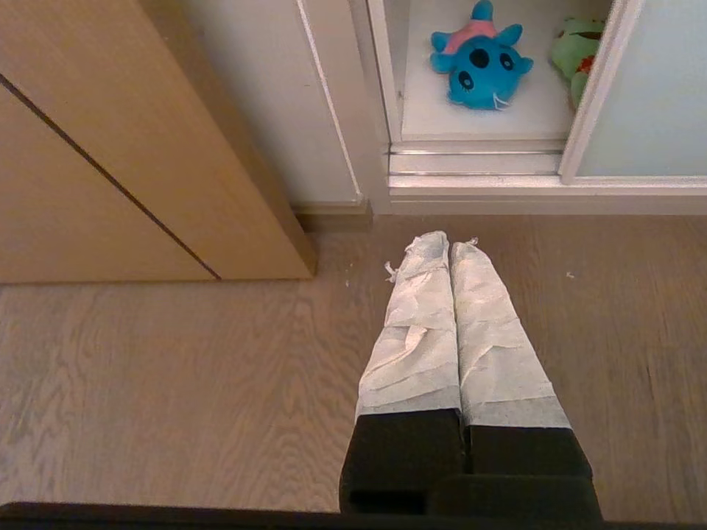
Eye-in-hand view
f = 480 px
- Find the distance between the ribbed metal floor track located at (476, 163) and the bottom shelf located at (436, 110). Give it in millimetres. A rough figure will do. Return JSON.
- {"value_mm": 127}
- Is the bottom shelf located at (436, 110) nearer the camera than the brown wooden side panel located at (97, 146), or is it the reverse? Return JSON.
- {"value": "brown wooden side panel"}
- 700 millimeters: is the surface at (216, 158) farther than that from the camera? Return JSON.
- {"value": false}
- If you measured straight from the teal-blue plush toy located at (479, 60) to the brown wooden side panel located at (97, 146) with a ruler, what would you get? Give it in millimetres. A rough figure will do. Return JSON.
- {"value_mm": 585}
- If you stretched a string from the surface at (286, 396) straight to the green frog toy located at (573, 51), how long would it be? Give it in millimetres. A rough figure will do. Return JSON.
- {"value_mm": 730}
